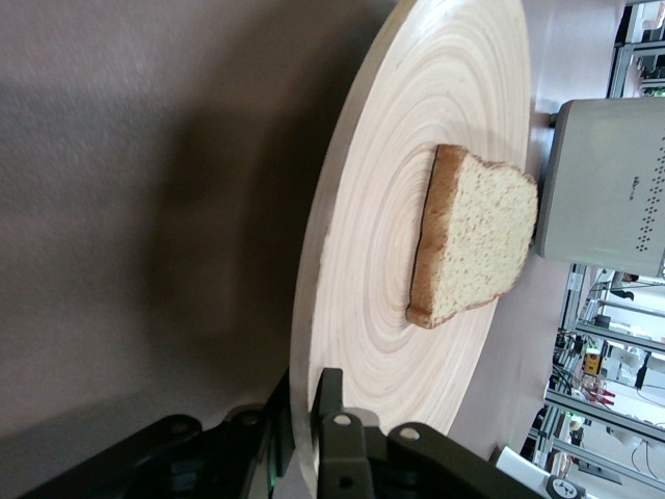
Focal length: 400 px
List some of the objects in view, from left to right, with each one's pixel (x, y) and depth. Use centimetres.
- bread slice: [479, 217]; 29.1 cm
- white electronic device: [603, 199]; 56.7 cm

